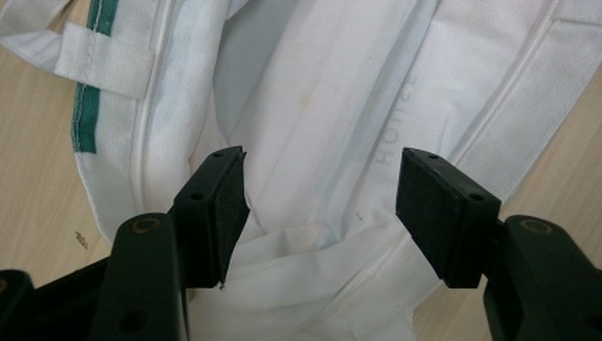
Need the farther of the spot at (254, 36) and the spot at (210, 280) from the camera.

the spot at (254, 36)

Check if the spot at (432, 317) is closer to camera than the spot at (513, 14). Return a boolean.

false

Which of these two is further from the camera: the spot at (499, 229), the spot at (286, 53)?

the spot at (286, 53)

